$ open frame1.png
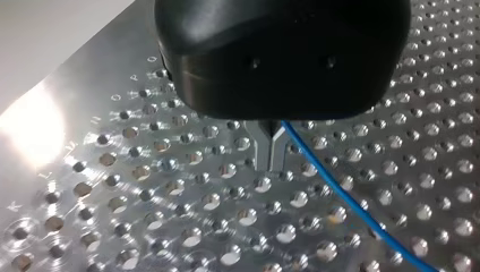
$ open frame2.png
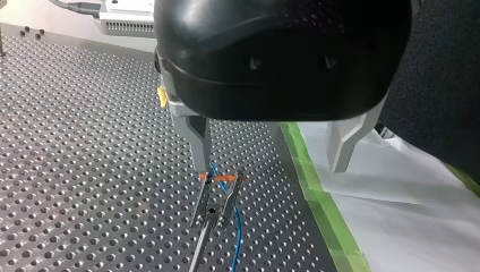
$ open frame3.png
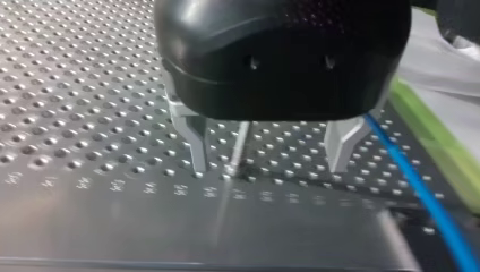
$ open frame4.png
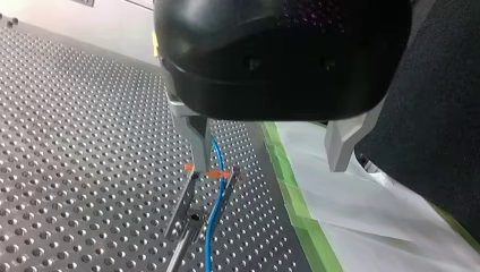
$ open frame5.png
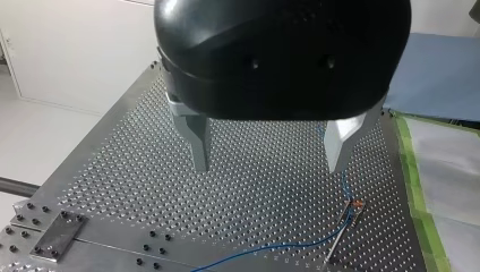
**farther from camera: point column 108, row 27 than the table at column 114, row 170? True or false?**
true

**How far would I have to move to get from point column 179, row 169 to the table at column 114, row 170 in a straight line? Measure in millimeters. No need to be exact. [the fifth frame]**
143

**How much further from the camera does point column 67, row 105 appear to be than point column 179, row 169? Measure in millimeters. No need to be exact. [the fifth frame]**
1227

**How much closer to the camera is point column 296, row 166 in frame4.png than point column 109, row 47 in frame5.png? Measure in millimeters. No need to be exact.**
1095

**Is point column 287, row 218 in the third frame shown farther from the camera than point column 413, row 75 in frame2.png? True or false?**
false

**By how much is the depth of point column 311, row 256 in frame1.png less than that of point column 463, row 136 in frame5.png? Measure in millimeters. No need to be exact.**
928

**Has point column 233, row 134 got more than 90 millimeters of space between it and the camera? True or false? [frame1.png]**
true

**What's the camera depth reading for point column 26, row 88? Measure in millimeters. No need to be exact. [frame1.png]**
213

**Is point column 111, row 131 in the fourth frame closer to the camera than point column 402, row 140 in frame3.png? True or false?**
false

